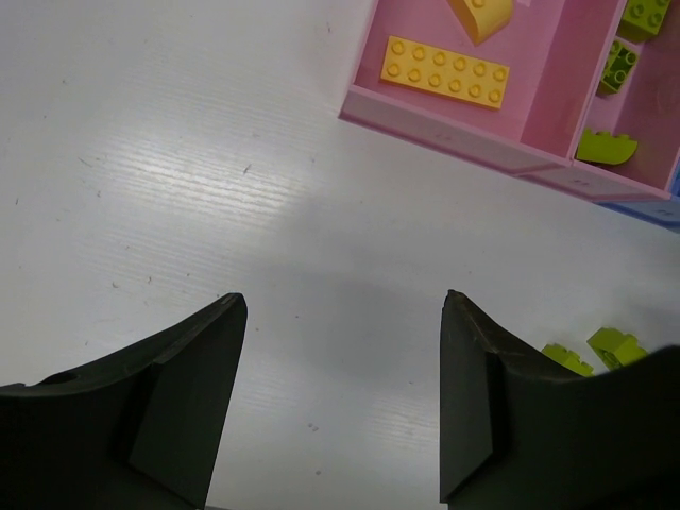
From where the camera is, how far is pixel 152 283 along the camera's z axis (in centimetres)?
31.6

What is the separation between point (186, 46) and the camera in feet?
0.99

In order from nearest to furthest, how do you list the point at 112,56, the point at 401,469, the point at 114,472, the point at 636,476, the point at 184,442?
the point at 636,476 → the point at 114,472 → the point at 184,442 → the point at 112,56 → the point at 401,469

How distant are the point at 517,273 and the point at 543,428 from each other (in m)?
0.31

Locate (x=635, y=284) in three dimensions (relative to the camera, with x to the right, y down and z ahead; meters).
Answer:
(0.256, 0.022, 0.357)

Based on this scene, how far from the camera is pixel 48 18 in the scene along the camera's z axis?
291 mm

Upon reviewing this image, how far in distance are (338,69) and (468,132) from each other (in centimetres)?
11.8

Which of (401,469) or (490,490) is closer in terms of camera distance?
(490,490)

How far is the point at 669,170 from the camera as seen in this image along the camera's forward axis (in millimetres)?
275

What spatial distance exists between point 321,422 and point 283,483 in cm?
6.1

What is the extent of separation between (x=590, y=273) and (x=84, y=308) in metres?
0.41

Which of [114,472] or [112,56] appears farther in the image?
[112,56]

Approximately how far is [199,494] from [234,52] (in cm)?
29.4

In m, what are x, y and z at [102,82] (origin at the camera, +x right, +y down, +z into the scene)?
(-0.172, -0.128, 0.299)

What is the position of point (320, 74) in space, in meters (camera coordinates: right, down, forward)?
(-0.015, -0.139, 0.313)

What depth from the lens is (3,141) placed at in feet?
0.97

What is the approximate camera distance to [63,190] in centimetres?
30.3

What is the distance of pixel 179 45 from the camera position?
30.1 centimetres

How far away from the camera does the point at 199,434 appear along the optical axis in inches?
4.19

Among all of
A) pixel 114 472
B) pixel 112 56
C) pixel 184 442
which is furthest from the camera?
pixel 112 56

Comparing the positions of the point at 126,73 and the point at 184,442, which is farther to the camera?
the point at 126,73

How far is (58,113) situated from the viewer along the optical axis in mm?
298

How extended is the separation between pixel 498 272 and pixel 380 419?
156 millimetres
